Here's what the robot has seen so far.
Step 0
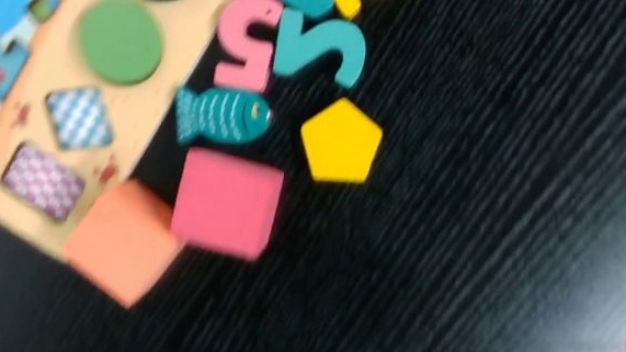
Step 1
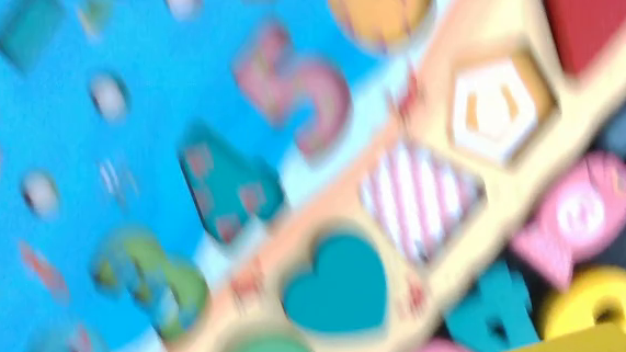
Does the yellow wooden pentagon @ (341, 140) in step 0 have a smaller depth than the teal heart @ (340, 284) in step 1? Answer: no
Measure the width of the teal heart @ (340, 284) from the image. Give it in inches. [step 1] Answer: 1.2in
